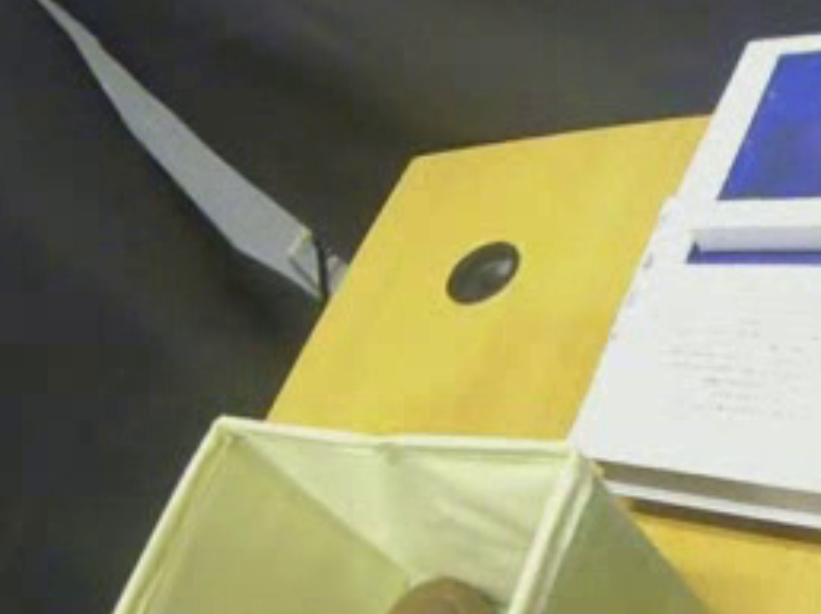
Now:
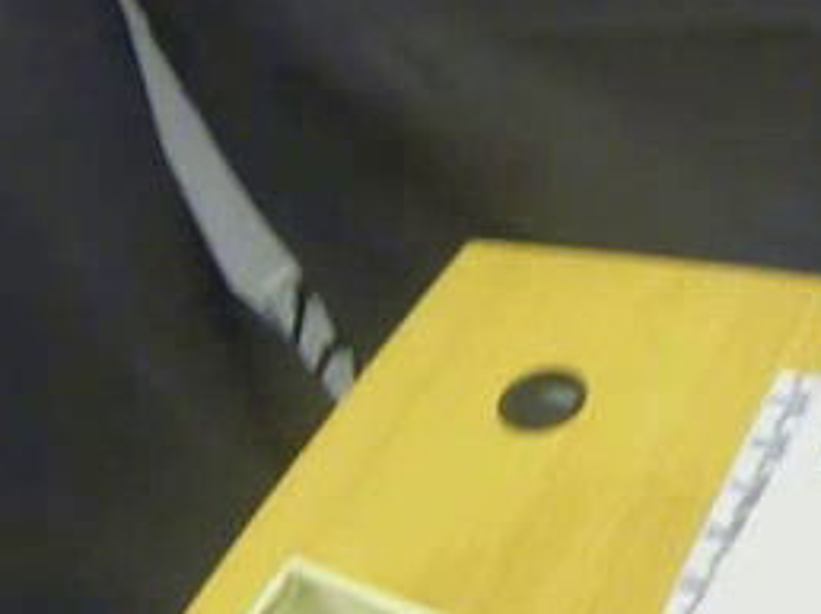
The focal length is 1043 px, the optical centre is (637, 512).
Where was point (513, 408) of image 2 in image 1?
[460, 286]
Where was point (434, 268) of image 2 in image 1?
[386, 190]
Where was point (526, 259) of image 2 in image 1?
[458, 161]
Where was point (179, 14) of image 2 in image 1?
[120, 27]
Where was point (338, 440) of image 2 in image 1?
[321, 348]
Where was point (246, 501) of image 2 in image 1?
hidden
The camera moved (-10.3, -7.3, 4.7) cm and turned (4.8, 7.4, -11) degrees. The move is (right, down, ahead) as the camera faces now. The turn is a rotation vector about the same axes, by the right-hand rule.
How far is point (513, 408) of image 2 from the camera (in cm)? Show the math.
Match in image 1: (460, 286)
Lens distortion: too large to triangulate
Depth by eye ≈ 65.6 cm
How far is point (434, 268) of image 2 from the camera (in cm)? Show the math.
Match in image 1: (386, 190)
Lens distortion: too large to triangulate
Depth by eye ≈ 89.3 cm
